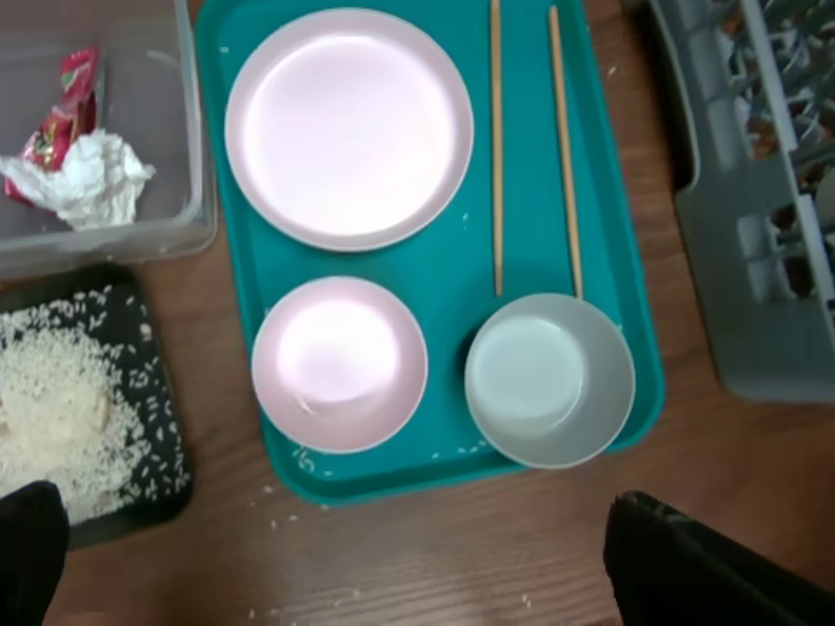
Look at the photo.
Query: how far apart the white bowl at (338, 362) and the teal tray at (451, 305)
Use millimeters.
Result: 99 millimeters
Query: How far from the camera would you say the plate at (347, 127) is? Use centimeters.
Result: 43.9 centimeters
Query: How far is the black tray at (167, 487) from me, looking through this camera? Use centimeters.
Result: 42.2 centimeters
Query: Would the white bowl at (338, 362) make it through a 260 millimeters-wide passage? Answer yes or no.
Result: yes
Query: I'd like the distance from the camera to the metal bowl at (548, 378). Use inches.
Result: 17.0 inches
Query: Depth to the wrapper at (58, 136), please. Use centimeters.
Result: 38.7 centimeters
